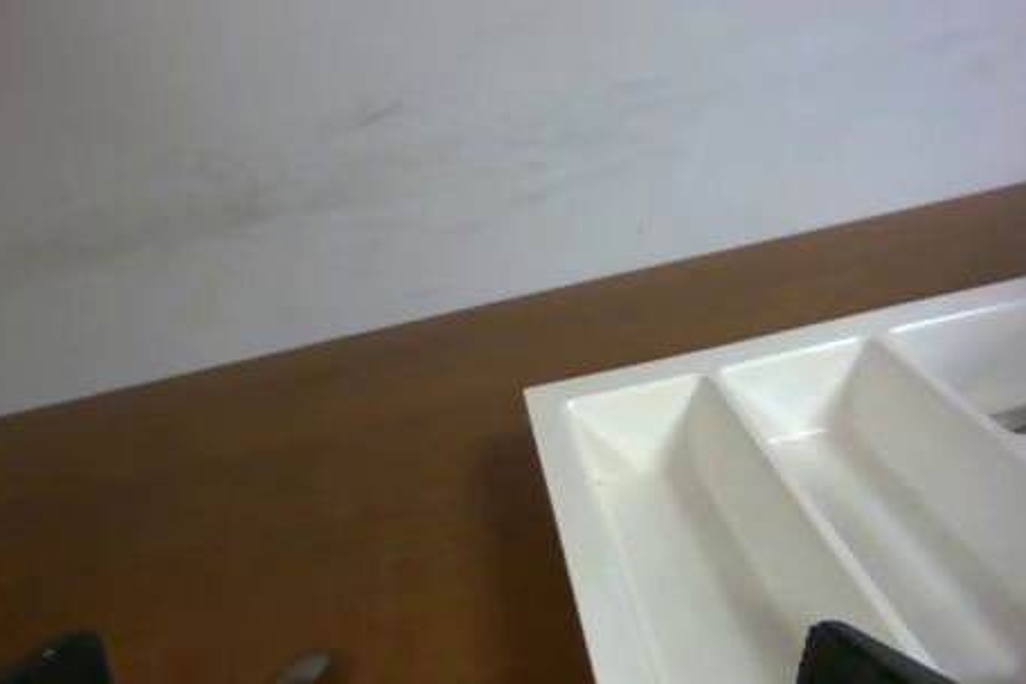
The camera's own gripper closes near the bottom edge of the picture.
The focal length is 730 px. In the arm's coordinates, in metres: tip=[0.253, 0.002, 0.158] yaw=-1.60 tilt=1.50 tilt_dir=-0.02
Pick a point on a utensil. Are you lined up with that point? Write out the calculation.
Utensil: pixel (293, 682)
Going straight down, the gripper lands: below the picture
Offset right in the picture ~ -0.109 m
Offset up in the picture ~ 0.147 m
Picture right, in the arm's axes = (cos(yaw), sin(yaw)) = (cos(-1.60), sin(-1.60)) = (-0.029, -1.000)
Picture up, in the arm's axes = (-sin(yaw), cos(yaw)) = (1.000, -0.029)
Move = offset right * picture right + offset up * picture up = -0.109 * (-0.029, -1.000) + 0.147 * (1.000, -0.029) = (0.150, 0.105) m
New position = tip + move = (0.253, 0.002) + (0.150, 0.105) = (0.403, 0.107) m
Distance to move = sqrt(0.150**2 + 0.105**2) = 0.183 m
Lined up (within 0.02 m)? 0.183 >= 0.02, so no
